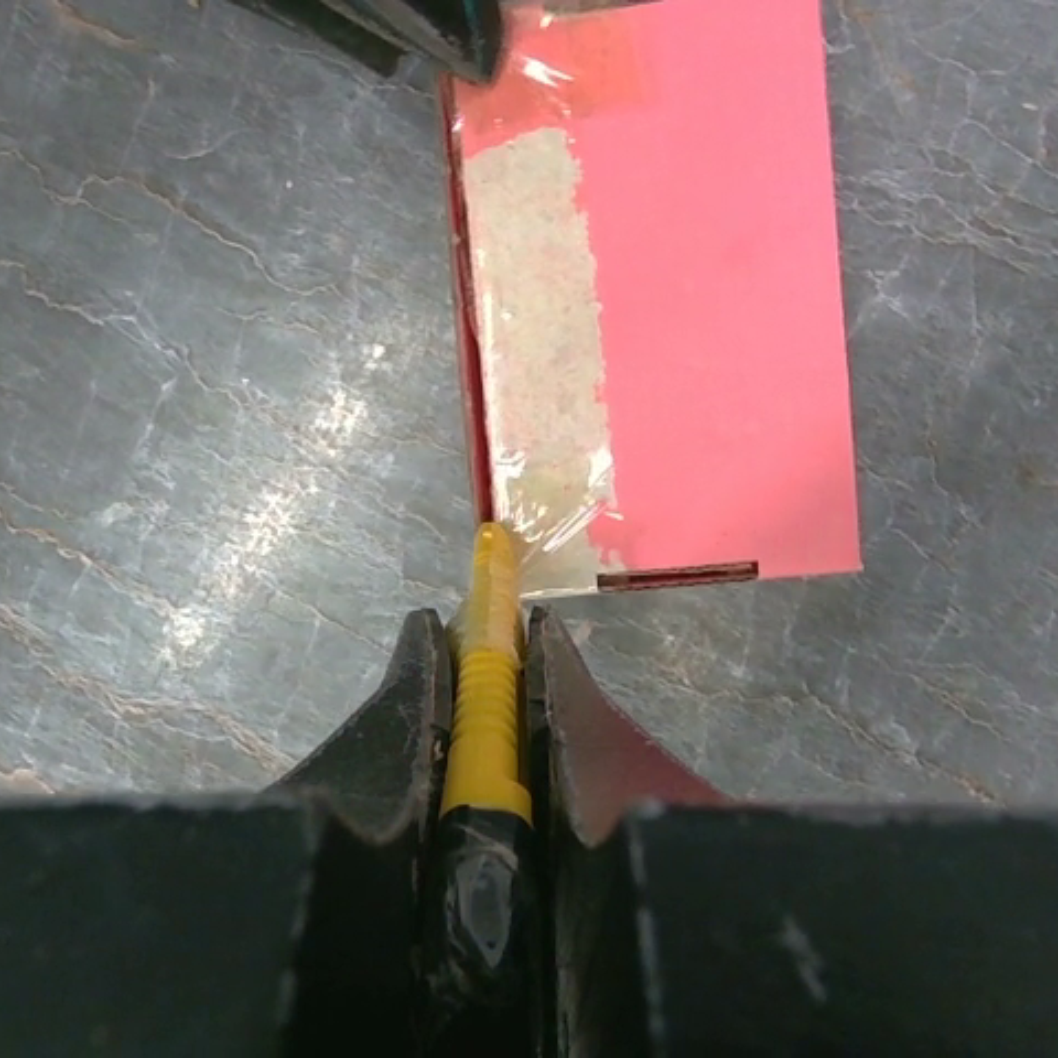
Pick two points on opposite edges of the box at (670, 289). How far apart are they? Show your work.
Actual span ≈ 8.6 cm
Edges: (460, 305), (838, 278)
Span in the image = √((838 − 460)² + (305 − 278)²) = 379 px
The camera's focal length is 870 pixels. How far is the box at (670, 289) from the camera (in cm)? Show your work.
Distance from the camera = focal length × actual span ÷ span in the image = 870 × 8.6 ÷ 379 = 19.7 cm
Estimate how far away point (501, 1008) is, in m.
0.073
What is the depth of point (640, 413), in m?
0.195
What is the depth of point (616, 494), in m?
0.197
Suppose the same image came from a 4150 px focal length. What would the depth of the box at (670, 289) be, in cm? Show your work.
Distance from the camera = focal length × actual span ÷ span in the image = 4150 × 8.6 ÷ 379 = 94.2 cm
